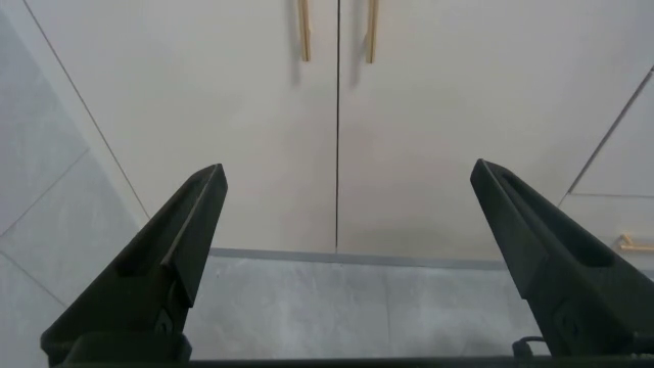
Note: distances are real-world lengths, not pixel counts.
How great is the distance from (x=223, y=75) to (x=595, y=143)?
0.531 metres

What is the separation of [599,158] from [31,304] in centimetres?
85.6

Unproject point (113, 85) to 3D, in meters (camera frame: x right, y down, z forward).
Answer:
(-0.291, -0.141, 0.452)

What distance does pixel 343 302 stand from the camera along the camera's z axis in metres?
0.720

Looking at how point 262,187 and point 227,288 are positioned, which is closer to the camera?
point 262,187

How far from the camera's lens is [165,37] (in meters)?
0.403

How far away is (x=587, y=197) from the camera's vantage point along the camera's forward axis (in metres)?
0.545

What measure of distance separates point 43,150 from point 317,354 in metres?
0.579

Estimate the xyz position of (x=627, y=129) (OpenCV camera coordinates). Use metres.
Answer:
(0.420, -0.081, 0.455)

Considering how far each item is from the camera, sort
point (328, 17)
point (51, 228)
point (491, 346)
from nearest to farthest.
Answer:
point (328, 17) < point (51, 228) < point (491, 346)

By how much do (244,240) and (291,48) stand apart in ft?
1.337

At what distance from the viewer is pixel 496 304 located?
71.3cm

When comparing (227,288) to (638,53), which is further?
(227,288)

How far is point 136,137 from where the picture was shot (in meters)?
0.510

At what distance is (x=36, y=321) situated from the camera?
0.475 m

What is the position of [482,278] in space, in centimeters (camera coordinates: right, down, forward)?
(35.7, 20.7, 75.0)

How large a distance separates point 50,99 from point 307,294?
57.0 centimetres

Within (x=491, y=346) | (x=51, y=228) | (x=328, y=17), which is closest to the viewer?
(x=328, y=17)

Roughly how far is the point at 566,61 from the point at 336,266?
571mm

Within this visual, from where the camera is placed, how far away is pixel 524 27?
1.220 feet

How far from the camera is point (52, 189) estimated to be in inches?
19.02

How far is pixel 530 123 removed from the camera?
456mm

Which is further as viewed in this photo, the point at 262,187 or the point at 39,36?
the point at 262,187
